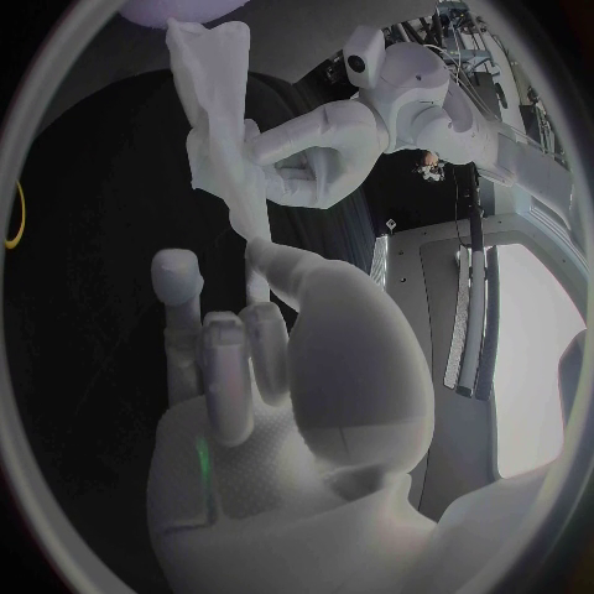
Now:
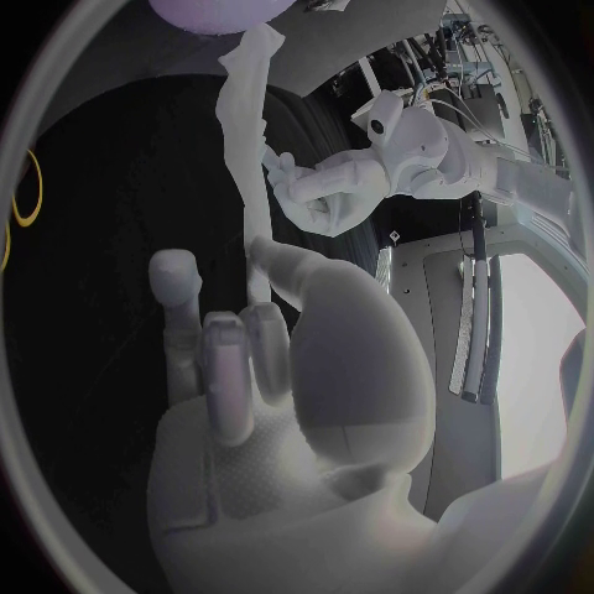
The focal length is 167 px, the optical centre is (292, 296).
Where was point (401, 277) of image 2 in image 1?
[398, 266]
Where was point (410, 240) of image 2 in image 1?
[406, 228]
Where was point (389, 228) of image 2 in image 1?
[385, 216]
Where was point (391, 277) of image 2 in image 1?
[388, 266]
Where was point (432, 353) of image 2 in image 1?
[429, 342]
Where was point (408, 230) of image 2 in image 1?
[405, 219]
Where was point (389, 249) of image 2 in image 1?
[385, 237]
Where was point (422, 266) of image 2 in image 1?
[419, 255]
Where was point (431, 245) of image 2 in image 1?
[427, 234]
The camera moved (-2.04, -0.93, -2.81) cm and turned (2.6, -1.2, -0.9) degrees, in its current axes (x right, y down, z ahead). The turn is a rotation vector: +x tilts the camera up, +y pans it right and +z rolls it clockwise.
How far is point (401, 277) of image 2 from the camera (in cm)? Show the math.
Same point in image 1: (398, 266)
Lens distortion: too large to triangulate
Depth ≈ 197.0 cm
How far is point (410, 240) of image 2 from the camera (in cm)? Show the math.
Same point in image 1: (406, 228)
Lens distortion: too large to triangulate
Depth ≈ 226.6 cm
